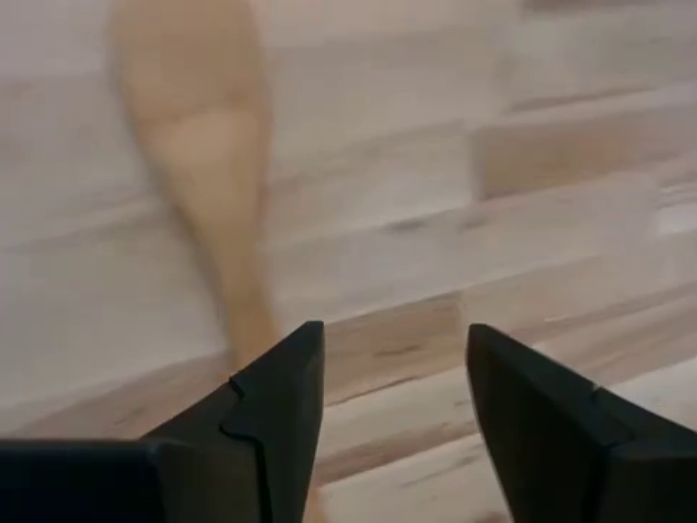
1. For this image, determine the depth of the spot at (577, 410). Answer in a sentence.
In camera coordinates, the spot at (577, 410) has a depth of 65 mm.
2. Can you tell me which is farther away, the spot at (188, 241) or the spot at (665, 151)? Answer in a sentence.
Of the spot at (188, 241) and the spot at (665, 151), the one farther from the camera is the spot at (665, 151).
3. How far apart are the spot at (665, 151) and the spot at (424, 80) in real space, point to point? Answer in a sentence.
The spot at (424, 80) lies at a distance from the spot at (665, 151) of about 174 mm.
4. Order the spot at (657, 262) and the spot at (447, 29) by distance to the camera: which is closest? Answer in a sentence.
Between the spot at (657, 262) and the spot at (447, 29), the one that comes first in depth is the spot at (447, 29).
5. Determine whether the spot at (407, 163) is positioned at a distance of less than 100 mm from the camera.
no
6. Estimate the distance from the camera to the spot at (424, 80). Answer in a sentence.
The spot at (424, 80) is at a depth of 247 mm.
